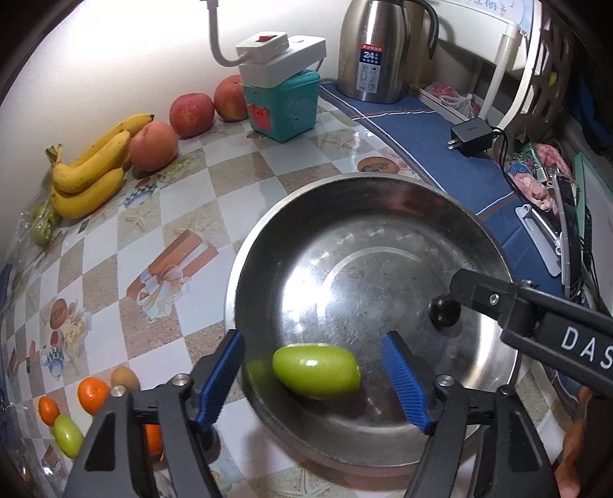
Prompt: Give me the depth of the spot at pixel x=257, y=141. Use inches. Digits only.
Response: 10.6

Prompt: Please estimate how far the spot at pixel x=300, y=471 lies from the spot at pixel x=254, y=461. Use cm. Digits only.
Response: 3.4

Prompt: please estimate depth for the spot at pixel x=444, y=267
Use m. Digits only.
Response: 0.191

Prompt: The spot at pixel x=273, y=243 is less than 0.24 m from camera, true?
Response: yes

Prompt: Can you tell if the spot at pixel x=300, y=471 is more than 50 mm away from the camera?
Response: yes

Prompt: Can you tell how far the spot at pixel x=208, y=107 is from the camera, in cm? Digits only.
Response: 26.5

